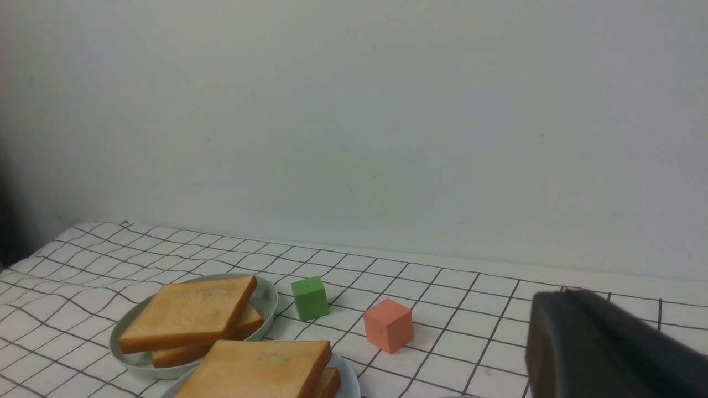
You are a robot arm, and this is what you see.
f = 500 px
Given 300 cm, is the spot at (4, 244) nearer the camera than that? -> yes
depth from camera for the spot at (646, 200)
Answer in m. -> It's 0.550 m away.
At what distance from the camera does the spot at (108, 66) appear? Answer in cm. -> Somewhere near 81.3 cm.
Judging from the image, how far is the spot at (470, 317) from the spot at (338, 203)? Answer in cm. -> Around 27.0 cm.
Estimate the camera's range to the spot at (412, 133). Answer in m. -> The depth is 0.634 m.
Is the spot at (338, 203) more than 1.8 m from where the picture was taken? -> no
